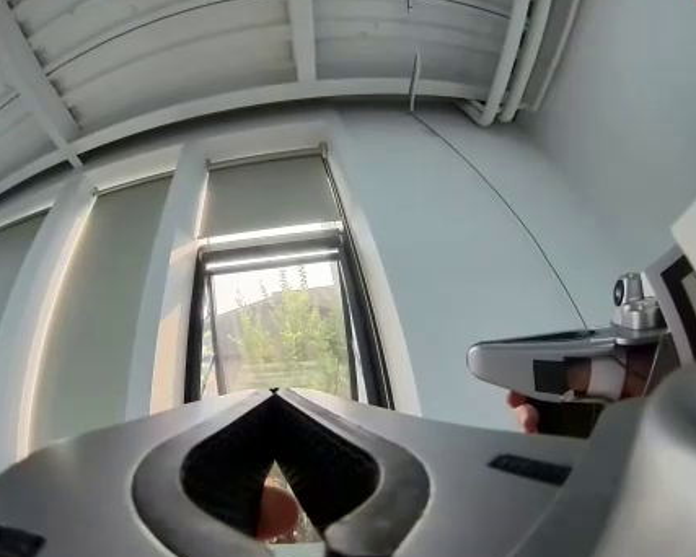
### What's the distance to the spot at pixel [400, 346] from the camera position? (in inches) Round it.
Its depth is about 29 inches.

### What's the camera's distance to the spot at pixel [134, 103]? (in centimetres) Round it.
94 centimetres, roughly.

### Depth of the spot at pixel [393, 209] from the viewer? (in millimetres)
Looks like 963 millimetres.

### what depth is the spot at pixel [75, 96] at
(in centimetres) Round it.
That's 69 centimetres.

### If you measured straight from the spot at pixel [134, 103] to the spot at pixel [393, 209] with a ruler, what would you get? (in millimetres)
Straight line: 1683 millimetres.

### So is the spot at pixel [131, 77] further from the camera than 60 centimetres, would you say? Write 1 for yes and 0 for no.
1

